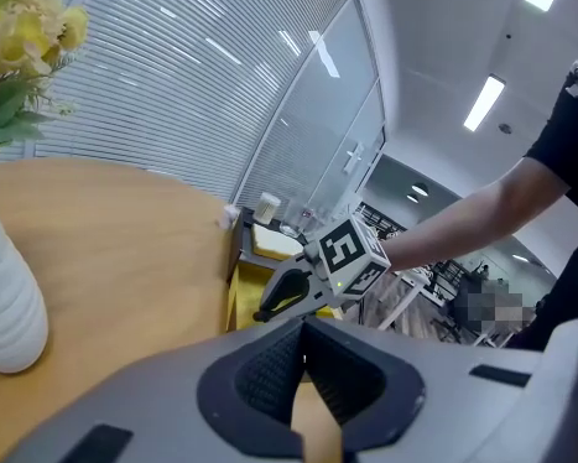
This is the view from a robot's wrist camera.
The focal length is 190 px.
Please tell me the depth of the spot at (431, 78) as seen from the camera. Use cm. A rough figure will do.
172
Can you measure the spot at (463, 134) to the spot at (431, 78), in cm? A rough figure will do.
135
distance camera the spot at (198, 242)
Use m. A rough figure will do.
0.43
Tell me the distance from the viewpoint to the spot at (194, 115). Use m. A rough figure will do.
0.74
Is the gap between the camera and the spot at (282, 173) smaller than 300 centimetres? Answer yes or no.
yes
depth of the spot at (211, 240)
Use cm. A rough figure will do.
46
